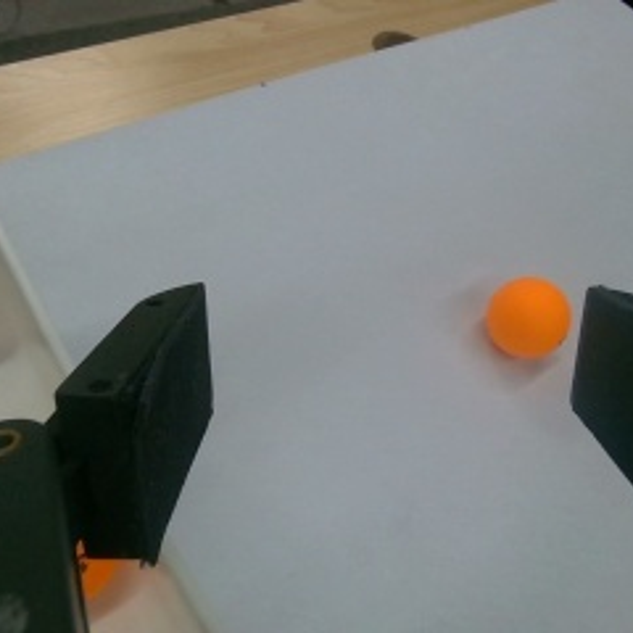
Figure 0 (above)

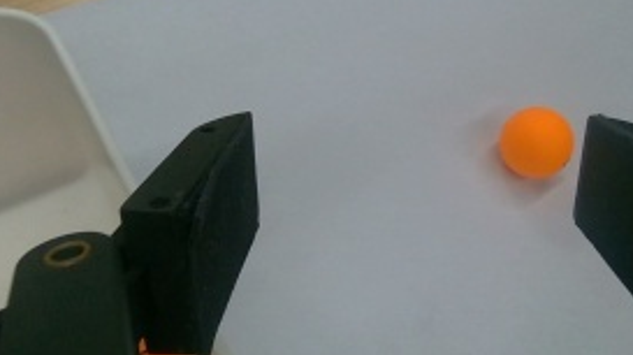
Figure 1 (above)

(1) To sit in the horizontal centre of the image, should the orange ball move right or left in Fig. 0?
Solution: left
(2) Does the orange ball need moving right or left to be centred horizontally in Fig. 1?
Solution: left
